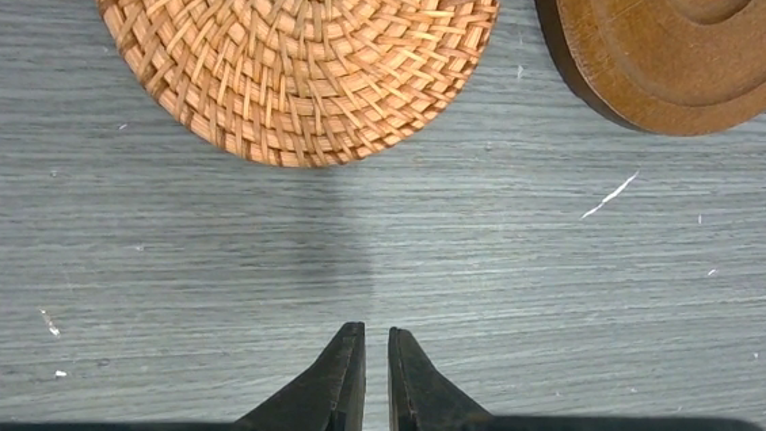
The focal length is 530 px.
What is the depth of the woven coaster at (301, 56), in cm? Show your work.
Physical span ≈ 9.6 cm
Opposite edges: (124, 56), (479, 56)
Span in the image = 479 − 124 = 355 px
Depth = focal length × physical span / span in the image = 530 × 9.6 / 355 = 14.3 cm
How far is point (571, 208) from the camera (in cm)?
18.4
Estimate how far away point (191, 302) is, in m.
0.165
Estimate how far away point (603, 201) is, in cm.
18.6
